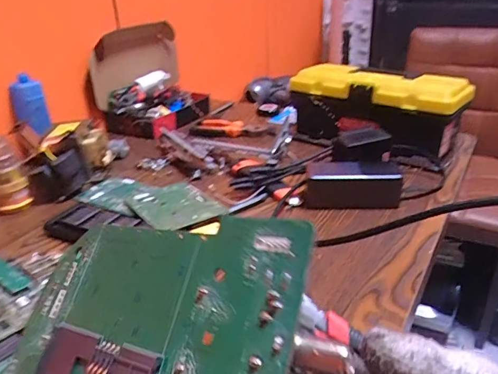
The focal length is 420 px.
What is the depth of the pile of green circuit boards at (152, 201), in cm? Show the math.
Opposite edges: (76, 199), (227, 209)
Physical span ≈ 22.9 cm
Apparent span = √((227 - 76)² + (209 - 199)²) = 151 px
Depth = focal length × physical span / apparent span = 420 × 22.9 / 151 = 63.7 cm
